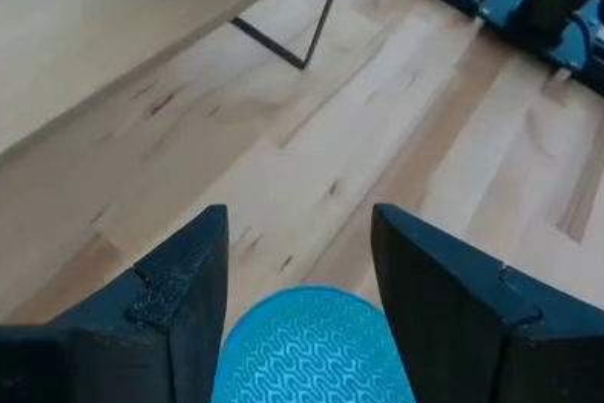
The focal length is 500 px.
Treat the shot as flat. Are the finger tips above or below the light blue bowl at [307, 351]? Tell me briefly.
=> The finger tips appear above the light blue bowl at [307, 351] in the shot.
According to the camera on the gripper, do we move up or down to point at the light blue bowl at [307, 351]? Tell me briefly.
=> Down, in the camera frame.
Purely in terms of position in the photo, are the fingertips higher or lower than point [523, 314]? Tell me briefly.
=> The fingertips are higher in the photo.
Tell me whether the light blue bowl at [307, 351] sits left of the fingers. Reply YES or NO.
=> NO
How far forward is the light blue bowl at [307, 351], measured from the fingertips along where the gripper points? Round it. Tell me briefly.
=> 14 cm along the approach axis.
